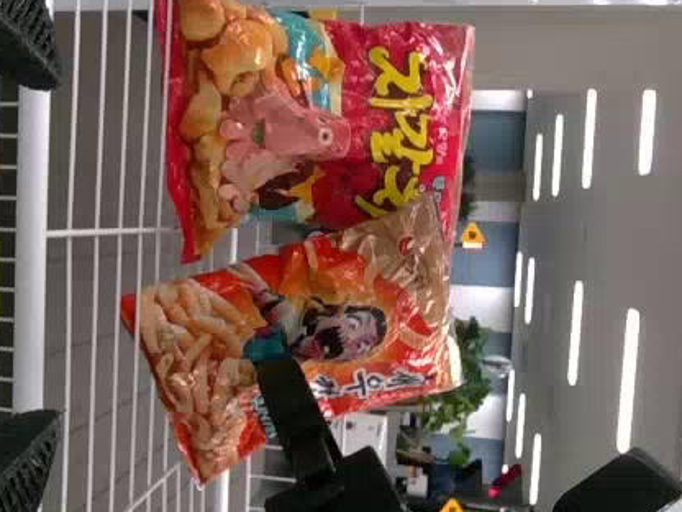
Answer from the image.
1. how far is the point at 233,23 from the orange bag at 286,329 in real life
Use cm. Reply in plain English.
Straight-line distance, the orange bag at 286,329 to the point at 233,23: 18.6 centimetres.
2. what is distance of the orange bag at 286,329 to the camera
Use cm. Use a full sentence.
Along the camera's viewing axis, the orange bag at 286,329 is 40.5 centimetres out.
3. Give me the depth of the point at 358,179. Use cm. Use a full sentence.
The depth of the point at 358,179 is 41.3 centimetres.
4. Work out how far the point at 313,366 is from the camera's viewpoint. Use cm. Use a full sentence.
In camera coordinates, the point at 313,366 has a depth of 41.7 centimetres.
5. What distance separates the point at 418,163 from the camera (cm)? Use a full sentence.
Relative to the camera, the point at 418,163 sits at a depth of 41.6 centimetres.
